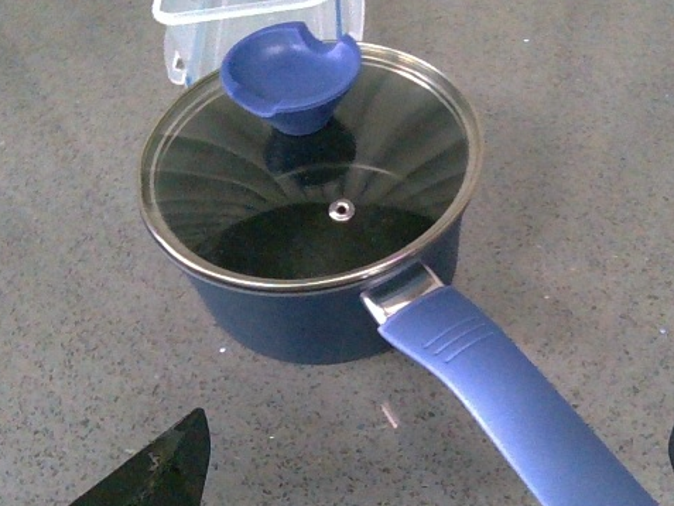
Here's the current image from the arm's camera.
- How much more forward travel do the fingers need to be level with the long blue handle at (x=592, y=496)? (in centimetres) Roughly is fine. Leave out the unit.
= 5
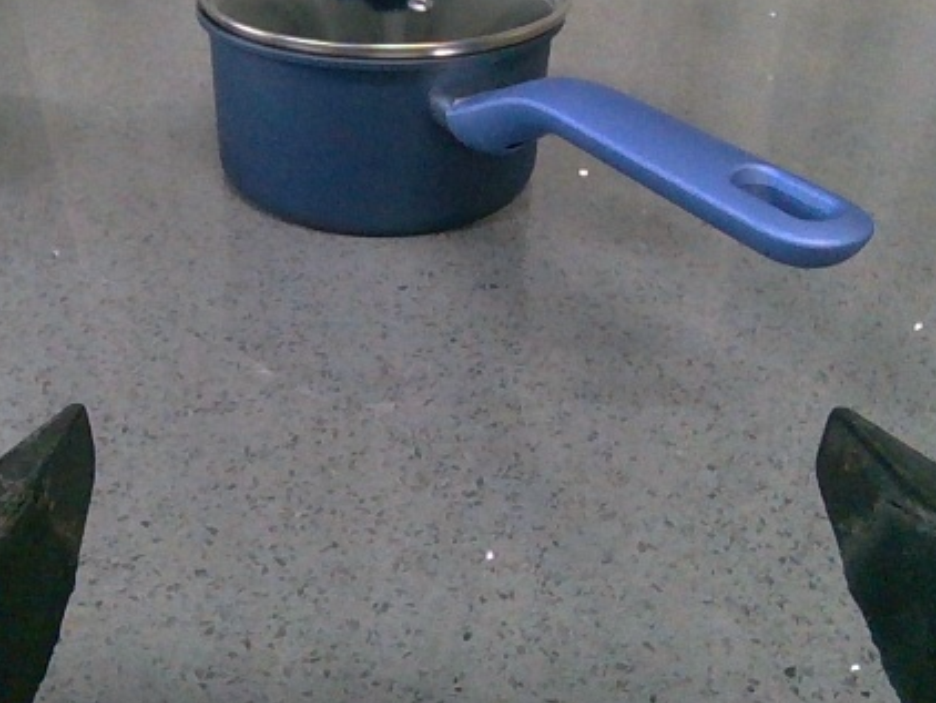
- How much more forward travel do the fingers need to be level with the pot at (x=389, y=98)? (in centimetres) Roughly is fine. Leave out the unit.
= 26
